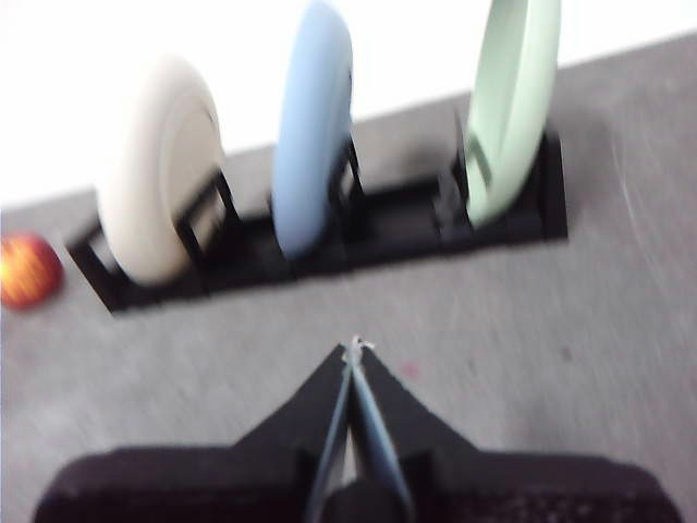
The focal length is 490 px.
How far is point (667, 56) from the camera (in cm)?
60.0
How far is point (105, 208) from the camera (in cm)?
34.9
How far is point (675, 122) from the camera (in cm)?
45.9
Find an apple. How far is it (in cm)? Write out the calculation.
Position in the image: (29, 266)
Opposite edges: (31, 233), (31, 306)
Span in the image = 306 - 233 = 73 px
Real span ~ 7.6 cm
Distance = focal length * real span / span in the image = 490 * 7.6 / 73 = 51.0 cm
